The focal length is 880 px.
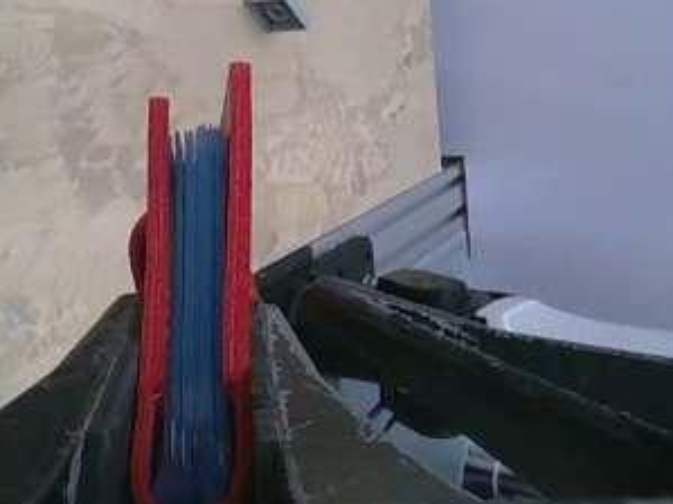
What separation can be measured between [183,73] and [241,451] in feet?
1.330

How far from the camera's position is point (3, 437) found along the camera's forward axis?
0.085 m

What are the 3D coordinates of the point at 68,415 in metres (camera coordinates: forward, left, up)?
(0.091, 0.028, -0.017)

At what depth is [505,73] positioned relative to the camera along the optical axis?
78.4 cm

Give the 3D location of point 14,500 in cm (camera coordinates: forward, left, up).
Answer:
(6.8, 2.5, -1.9)

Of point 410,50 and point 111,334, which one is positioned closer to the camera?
point 111,334

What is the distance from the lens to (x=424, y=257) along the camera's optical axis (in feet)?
2.561

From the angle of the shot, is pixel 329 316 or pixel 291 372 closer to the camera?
pixel 291 372

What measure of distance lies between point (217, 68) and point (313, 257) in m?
0.163

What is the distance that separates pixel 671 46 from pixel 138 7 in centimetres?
45.4

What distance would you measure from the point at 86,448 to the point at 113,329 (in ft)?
0.130

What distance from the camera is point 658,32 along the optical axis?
71.2cm

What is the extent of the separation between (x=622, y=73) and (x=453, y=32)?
14.9cm

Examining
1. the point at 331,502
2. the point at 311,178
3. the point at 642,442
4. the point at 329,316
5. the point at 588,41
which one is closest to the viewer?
the point at 331,502

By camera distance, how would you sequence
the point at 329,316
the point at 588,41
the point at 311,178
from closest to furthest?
the point at 329,316, the point at 311,178, the point at 588,41

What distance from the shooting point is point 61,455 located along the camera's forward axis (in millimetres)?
80

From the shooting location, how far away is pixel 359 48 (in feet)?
2.181

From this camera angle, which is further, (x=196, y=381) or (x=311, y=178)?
(x=311, y=178)

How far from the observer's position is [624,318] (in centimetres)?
80.8

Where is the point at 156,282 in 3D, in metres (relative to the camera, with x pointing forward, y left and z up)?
(0.123, 0.026, -0.004)

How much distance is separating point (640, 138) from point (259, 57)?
35.9cm

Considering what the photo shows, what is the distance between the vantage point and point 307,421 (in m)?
0.092

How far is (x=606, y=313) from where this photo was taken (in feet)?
2.673
